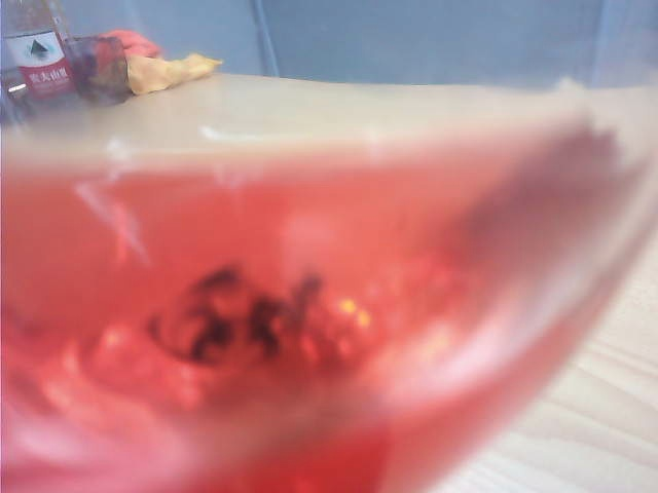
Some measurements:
Estimate how far from the lens the spot at pixel 587,412 is. I need it in centimetres. Answer: 18.4 centimeters.
Estimate how far from the lens the spot at pixel 596,430 is. I need it in centimetres. Answer: 17.6 centimeters.
Estimate how far from the lens the spot at pixel 623,308 is. I need it in centimetres. Answer: 23.4 centimeters.
Estimate how far from the lens the spot at pixel 580,452 is. I need it in centimetres. Answer: 16.9 centimeters.
Estimate how far from the lens the spot at pixel 614,377 is. I need it in centimetres. Answer: 19.8 centimeters.
Estimate how far from the lens the spot at pixel 612,413 is. I need it in centimetres. Answer: 18.2 centimeters.
How far off is the spot at pixel 587,412 from the spot at pixel 612,413? I need it in centimetres. Answer: 0.9 centimeters.
Find the distance between the spot at pixel 614,377 and the spot at pixel 580,452. I need it in centimetres. Answer: 4.5 centimeters.
